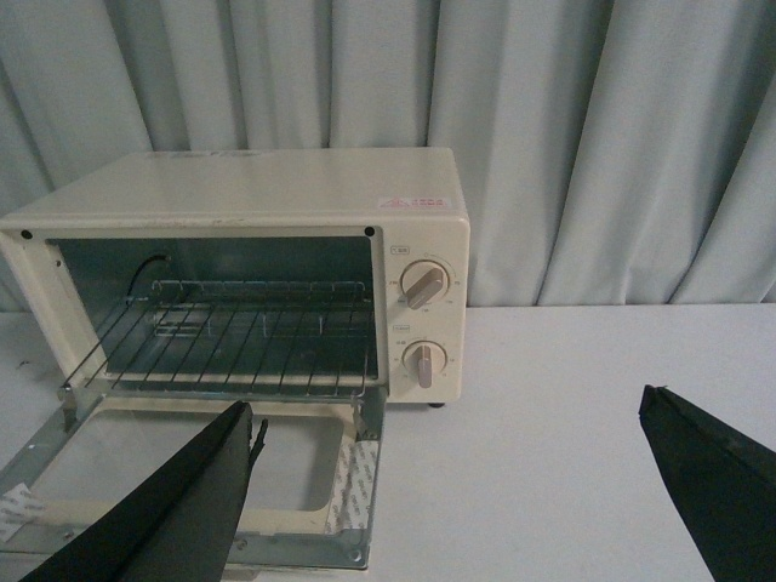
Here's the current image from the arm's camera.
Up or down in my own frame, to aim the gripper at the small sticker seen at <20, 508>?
down
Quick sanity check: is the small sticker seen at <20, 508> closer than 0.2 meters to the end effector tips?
no
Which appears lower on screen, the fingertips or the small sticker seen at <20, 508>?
the small sticker seen at <20, 508>
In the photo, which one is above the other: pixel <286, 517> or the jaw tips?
the jaw tips
